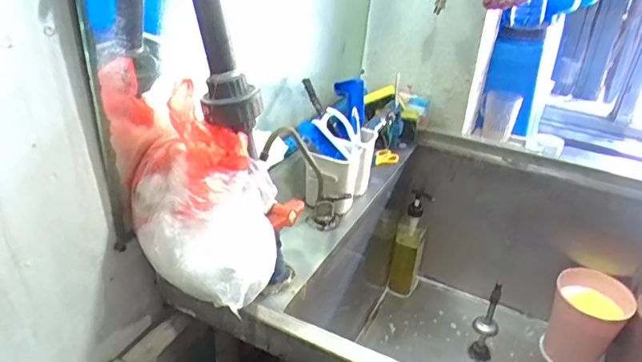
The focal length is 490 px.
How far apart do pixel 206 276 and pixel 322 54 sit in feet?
2.051

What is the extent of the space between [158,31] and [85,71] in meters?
0.126

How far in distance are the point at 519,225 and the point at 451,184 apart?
0.203 meters

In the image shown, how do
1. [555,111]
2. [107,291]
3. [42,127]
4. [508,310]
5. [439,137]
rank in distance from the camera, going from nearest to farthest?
[42,127], [107,291], [439,137], [508,310], [555,111]

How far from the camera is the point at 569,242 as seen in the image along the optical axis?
1166mm

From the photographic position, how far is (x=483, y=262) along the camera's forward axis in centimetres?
130.6

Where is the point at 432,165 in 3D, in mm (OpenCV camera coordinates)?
(273, -38, 1184)

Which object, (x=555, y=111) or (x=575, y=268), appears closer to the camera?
(x=575, y=268)

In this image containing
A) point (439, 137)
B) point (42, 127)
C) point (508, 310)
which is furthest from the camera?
point (508, 310)

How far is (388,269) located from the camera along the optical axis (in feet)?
4.270

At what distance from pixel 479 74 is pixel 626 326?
69.5 centimetres

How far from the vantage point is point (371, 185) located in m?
1.020

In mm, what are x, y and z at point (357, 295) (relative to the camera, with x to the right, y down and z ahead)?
(103, 326, 1376)

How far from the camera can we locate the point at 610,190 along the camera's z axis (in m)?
1.042

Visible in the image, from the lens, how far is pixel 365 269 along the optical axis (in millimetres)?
1330

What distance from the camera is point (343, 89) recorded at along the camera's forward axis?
89.6 cm

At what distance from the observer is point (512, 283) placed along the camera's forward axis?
4.262ft

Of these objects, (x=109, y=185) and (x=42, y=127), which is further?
(x=109, y=185)

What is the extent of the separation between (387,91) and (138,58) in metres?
0.622

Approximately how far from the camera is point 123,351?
678mm

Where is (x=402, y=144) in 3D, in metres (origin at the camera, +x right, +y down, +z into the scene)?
(0.197, -0.088, 1.178)

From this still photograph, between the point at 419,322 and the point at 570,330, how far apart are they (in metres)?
0.346
